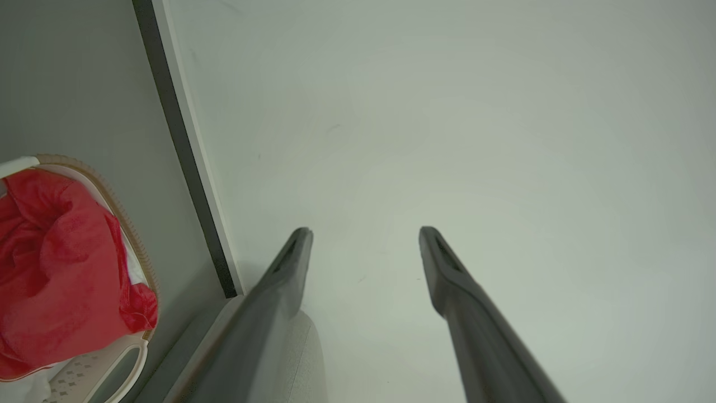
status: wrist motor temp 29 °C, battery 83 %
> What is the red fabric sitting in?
a laundry-style basket
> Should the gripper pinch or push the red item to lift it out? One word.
Pinch
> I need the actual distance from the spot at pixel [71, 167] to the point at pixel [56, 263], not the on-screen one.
10.5cm
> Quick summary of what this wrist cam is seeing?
Two grey gripper fingers point toward a plain pale surface, with a dark strip along its edge and a basket holding red fabric at the left.
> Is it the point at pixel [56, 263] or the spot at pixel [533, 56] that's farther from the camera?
The spot at pixel [533, 56]
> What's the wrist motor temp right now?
The wrist motor is at 29 °C.
